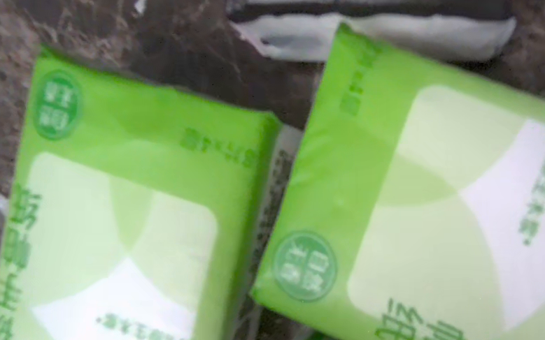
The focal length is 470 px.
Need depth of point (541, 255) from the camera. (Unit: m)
Somewhere near 0.070 m.
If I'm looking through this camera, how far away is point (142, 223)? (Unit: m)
I'd say 0.098 m.
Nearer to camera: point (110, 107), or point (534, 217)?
That would be point (534, 217).
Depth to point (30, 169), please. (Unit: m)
Looks like 0.107 m.
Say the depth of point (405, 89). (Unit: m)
Roughly 0.082 m from the viewpoint.
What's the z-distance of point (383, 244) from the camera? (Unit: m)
The depth is 0.080 m.
